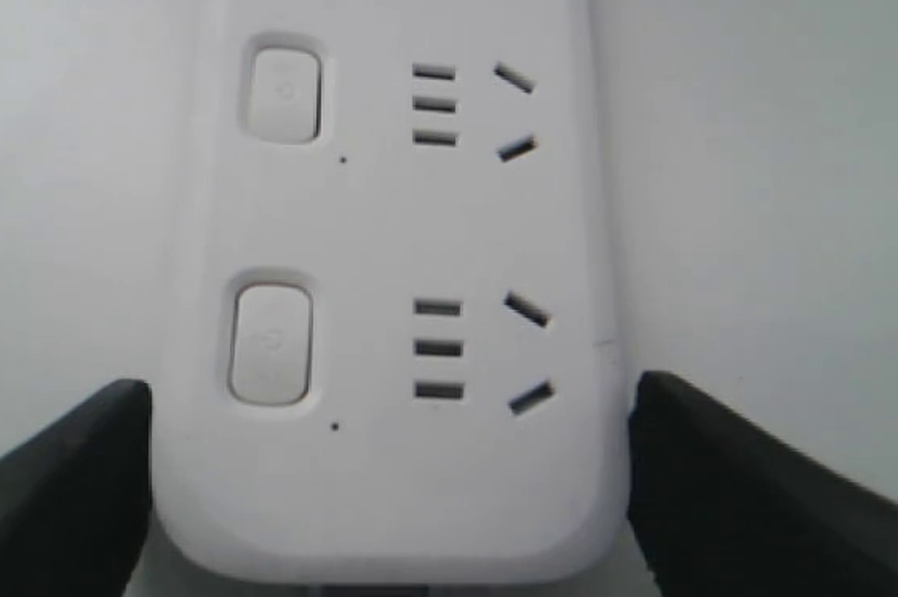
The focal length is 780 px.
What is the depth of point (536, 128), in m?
0.136
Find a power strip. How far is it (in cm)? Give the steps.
Position in the image: (392, 398)
Endpoints: (174, 245), (606, 245)
Span in pixels = 606 - 174 = 432 px
Physical span ≈ 7.0 cm
Distance = focal length × physical span / span in pixels = 780 × 7.0 / 432 = 12.6 cm
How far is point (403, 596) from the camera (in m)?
0.129
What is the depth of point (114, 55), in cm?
15.7
